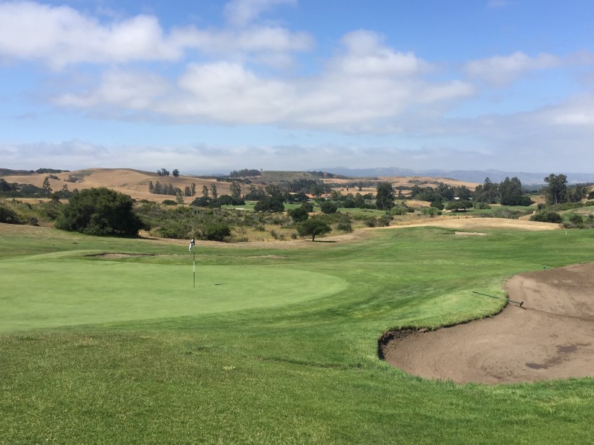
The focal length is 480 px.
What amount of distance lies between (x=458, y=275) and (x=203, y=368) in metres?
21.4

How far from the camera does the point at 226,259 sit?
37.8m

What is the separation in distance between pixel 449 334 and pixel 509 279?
321 inches

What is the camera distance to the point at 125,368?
9.29m

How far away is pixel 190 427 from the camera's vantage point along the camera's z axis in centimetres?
677

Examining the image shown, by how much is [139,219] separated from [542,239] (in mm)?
47168

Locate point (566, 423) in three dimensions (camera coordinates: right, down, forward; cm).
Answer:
(453, 339, 799)

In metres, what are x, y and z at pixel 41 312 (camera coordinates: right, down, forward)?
(-8.96, 3.16, 16.64)

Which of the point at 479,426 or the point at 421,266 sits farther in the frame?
the point at 421,266

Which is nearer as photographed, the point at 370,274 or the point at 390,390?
the point at 390,390

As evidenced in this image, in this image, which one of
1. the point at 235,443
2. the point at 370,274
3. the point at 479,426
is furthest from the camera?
the point at 370,274

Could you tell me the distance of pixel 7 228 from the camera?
1914 inches

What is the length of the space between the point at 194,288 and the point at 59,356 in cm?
1244

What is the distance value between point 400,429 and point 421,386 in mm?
3139

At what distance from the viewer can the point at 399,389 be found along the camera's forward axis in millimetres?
9940

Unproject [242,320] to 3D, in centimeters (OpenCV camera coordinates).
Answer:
(-193, 346, 1684)

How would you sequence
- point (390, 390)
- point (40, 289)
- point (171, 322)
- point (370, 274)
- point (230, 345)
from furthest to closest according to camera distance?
point (370, 274)
point (40, 289)
point (171, 322)
point (230, 345)
point (390, 390)

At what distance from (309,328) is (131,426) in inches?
359

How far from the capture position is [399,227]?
239 feet

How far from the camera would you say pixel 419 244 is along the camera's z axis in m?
54.5

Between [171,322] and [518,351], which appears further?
[171,322]

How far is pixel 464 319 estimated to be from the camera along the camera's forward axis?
15766 mm

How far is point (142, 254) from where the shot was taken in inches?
1504
